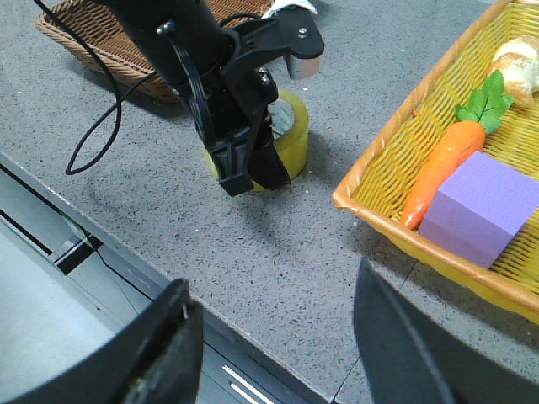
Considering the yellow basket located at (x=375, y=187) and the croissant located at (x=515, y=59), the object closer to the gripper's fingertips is the yellow basket.
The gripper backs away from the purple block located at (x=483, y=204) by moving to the left.
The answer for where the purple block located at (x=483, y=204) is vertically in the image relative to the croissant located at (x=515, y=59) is down.
